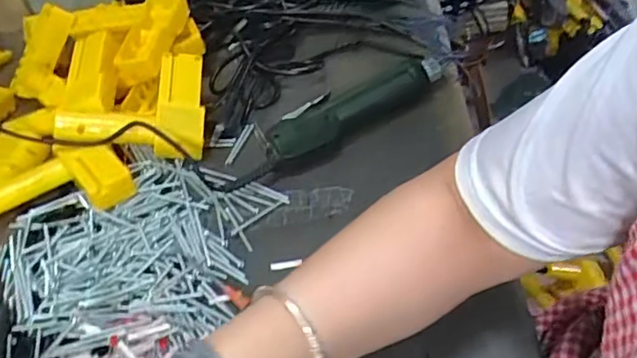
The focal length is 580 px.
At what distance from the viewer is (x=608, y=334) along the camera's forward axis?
323 mm

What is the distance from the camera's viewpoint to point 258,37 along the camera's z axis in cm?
70.8

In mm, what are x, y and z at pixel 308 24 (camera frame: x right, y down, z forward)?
(-13, -198, 737)

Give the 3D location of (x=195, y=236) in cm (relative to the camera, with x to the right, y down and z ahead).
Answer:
(-11.1, 5.2, 52.0)

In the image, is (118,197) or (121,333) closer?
(121,333)

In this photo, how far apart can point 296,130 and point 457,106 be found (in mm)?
200

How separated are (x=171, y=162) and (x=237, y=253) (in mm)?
141

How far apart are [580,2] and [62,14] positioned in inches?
75.78

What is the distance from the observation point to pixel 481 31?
138.5 centimetres

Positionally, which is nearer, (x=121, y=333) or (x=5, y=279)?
(x=121, y=333)

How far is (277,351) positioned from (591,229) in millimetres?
194

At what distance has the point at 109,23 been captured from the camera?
676mm

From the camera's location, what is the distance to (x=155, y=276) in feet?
1.59

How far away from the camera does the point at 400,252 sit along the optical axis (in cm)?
35.6

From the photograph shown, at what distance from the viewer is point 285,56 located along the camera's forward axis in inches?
27.92

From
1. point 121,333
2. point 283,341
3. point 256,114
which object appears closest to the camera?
point 283,341

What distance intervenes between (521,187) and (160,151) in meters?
0.38

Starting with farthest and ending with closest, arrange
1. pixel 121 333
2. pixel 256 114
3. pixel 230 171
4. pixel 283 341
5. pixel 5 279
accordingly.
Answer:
pixel 256 114
pixel 230 171
pixel 5 279
pixel 121 333
pixel 283 341

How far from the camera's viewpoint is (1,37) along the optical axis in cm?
87.6

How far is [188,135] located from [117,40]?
0.19 meters

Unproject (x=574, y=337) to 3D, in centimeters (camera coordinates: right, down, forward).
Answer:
(20.8, 12.9, 46.9)

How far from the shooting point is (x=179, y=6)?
2.223 ft
